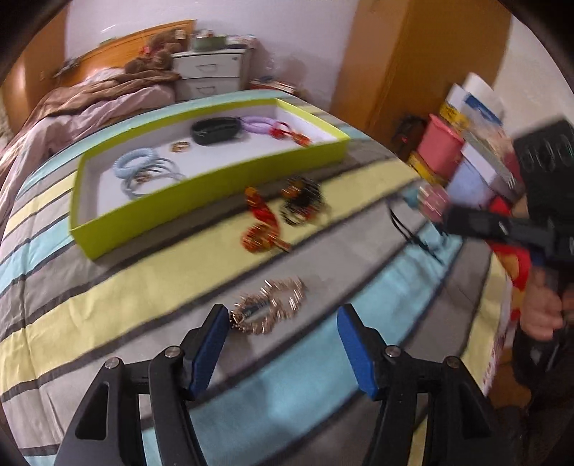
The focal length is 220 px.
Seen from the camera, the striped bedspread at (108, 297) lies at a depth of 11.1 cm.
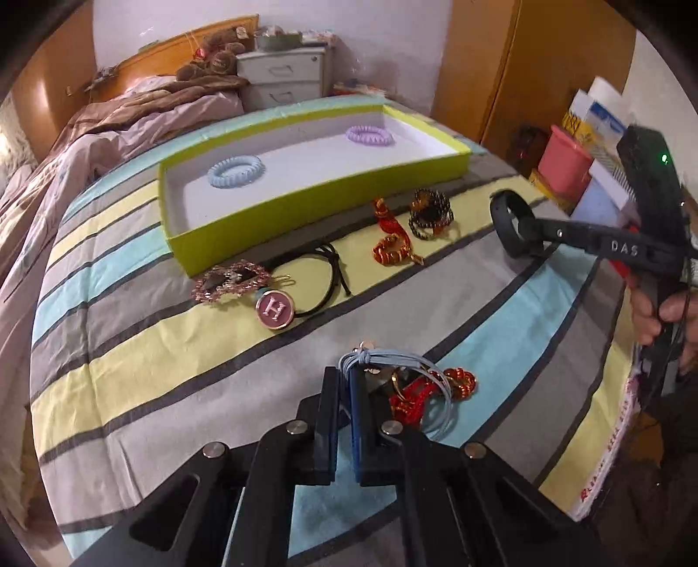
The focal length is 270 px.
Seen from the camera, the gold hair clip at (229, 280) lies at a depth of 14.6 cm.
